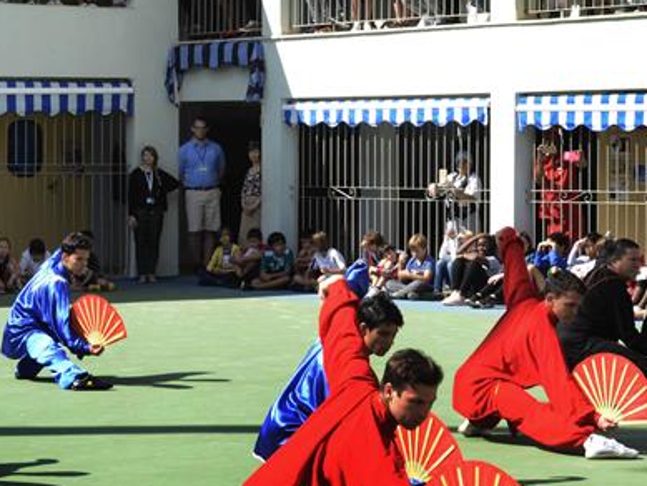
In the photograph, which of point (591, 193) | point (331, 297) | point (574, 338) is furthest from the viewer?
point (591, 193)

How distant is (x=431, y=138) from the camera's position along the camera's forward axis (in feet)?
82.2

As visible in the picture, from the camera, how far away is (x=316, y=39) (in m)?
24.3

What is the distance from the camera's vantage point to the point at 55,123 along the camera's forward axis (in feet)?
84.9

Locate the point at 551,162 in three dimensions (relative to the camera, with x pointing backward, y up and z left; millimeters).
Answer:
(-22671, 967, -2707)

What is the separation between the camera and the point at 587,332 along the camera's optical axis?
1257 cm

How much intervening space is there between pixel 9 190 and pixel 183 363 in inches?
401

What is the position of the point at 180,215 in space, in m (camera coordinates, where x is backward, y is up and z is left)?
(-26.12, 0.38, 1.99)

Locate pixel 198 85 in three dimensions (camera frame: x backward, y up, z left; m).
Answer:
(-25.48, 2.14, 1.69)

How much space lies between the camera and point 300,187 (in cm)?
2528

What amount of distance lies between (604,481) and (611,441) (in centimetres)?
80

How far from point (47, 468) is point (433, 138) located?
14.9 meters

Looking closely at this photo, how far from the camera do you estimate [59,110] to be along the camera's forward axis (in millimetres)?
24534

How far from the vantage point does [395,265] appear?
22.9 metres

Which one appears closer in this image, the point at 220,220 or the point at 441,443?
the point at 441,443

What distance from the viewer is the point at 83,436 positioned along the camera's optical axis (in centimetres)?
1183

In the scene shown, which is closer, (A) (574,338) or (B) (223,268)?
(A) (574,338)

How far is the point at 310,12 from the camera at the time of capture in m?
24.7

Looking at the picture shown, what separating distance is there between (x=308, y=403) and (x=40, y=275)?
17.2 ft

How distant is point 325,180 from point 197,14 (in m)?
2.98

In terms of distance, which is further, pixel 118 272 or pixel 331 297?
pixel 118 272

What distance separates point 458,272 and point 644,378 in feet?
32.2

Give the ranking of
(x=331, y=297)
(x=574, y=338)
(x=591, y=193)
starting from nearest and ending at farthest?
1. (x=331, y=297)
2. (x=574, y=338)
3. (x=591, y=193)
